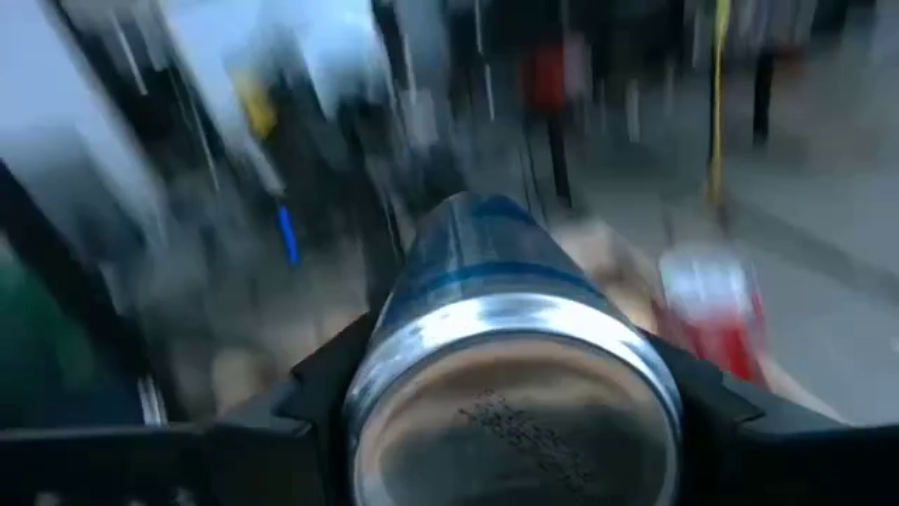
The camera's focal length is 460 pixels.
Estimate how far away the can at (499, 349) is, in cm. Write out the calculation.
Actual size ≈ 4.2 cm
Endpoints: (370, 349), (652, 349)
Size in pixels = 652 - 370 = 282 px
Distance from the camera = focal length · actual size / size in pixels = 460 · 4.2 / 282 = 6.9 cm
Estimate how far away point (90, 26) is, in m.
2.698
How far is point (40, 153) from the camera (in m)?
2.581
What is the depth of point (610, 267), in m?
0.753
